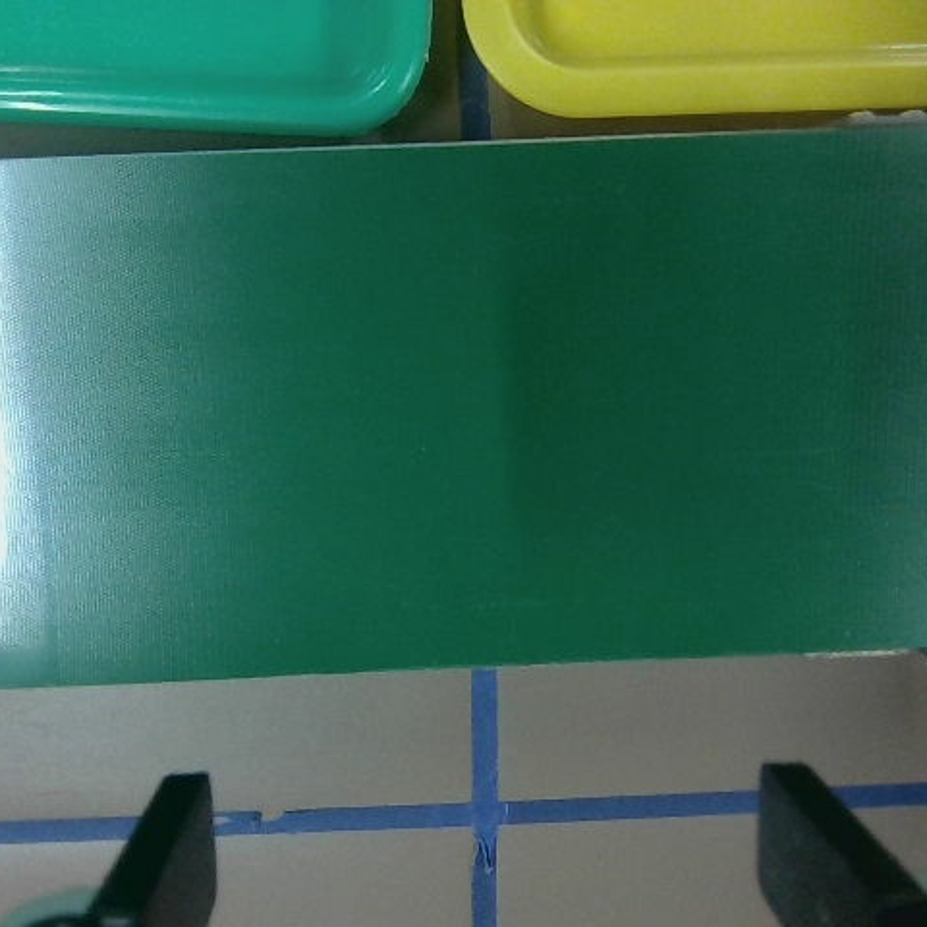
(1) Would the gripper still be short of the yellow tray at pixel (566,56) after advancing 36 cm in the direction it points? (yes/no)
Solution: No
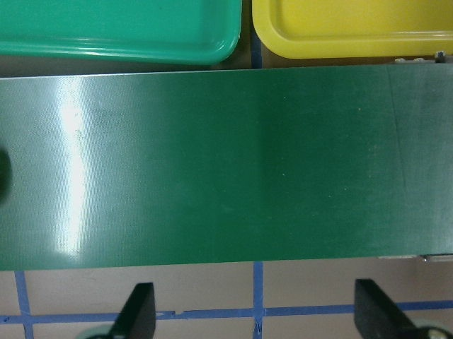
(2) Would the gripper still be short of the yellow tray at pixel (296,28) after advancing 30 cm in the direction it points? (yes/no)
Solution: No
